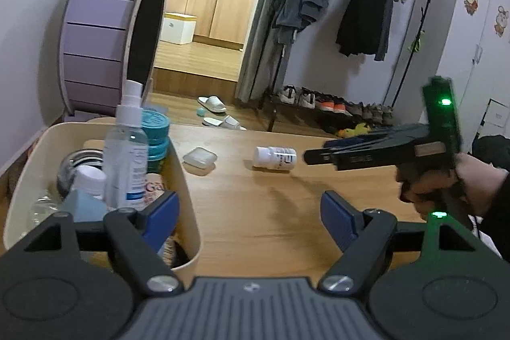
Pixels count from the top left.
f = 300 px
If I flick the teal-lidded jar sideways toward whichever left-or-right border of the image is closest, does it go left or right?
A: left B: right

A: left

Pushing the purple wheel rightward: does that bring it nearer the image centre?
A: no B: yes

B: yes

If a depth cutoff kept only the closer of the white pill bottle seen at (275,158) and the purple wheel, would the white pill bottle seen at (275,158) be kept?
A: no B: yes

B: yes

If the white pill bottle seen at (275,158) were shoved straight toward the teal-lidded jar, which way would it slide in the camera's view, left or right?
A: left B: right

A: left

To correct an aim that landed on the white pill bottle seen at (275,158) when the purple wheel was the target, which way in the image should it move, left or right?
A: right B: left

B: left

